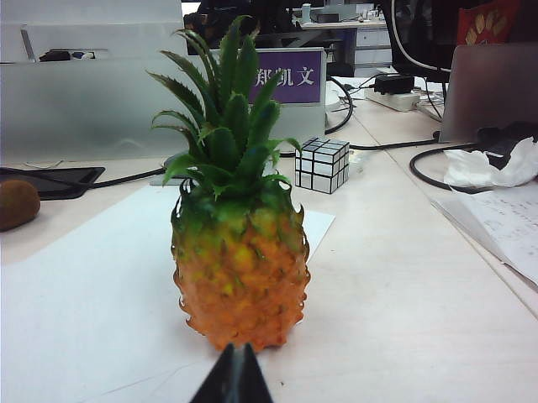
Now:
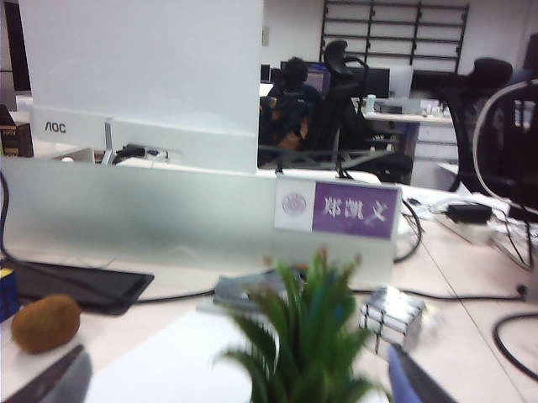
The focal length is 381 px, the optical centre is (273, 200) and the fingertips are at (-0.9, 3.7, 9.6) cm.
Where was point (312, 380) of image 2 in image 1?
[231, 108]
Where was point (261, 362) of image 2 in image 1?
[191, 120]
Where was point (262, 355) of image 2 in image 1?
[192, 115]
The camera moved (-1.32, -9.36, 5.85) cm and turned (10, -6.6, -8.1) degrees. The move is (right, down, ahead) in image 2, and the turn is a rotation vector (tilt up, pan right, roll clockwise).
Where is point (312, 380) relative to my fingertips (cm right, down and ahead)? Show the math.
Match in image 1: (231, 108)
Lens distortion: small
Without the rotation = (231, 108) rotated by (-10, 6.6, 8.1) degrees = (284, 175)
Parallax in y = 175 - 380 = -205 px
Pixels from centre = 175 - 200 = -25 px
Depth = (focal length * move down - pixels from centre * move ahead) / parallax = (381 * (-9.36) - (-25) * 5.85) / (-205) = (-3566.16 - (-146.25)) / (-205) = -3419.91 / (-205) = 16.7 cm
Right of the camera = (x - centre x) * depth / focal length = (312 - 273) * 16.7 / 381 = 1.7 cm
Down from the camera = (y - centre y) * depth / focal length = (380 - 200) * 16.7 / 381 = 7.9 cm
From the fingertips = (right, down, depth) - fingertips = (1.7, 7.9, 16.7) - (-0.9, 3.7, 9.6) = (2.6, 4.2, 7.1) cm
Between the fingers? no
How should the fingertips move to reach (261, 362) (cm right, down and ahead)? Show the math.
Match in image 1: (191, 120)
Lens distortion: small
Without the rotation = (191, 120) rotated by (-10, 6.6, 8.1) degrees = (244, 181)
Parallax in y = 181 - 362 = -181 px
Pixels from centre = 181 - 200 = -19 px
Depth = (focal length * move down - pixels from centre * move ahead) / parallax = (381 * (-9.36) - (-19) * 5.85) / (-181) = (-3566.16 - (-111.15)) / (-181) = -3455.01 / (-181) = 19.1 cm
Right of the camera = (x - centre x) * depth / focal length = (261 - 273) * 19.1 / 381 = -0.6 cm
Down from the camera = (y - centre y) * depth / focal length = (362 - 200) * 19.1 / 381 = 8.1 cm
From the fingertips = (right, down, depth) - fingertips = (-0.6, 8.1, 19.1) - (-0.9, 3.7, 9.6) = (0.3, 4.4, 9.5) cm
Between the fingers? no
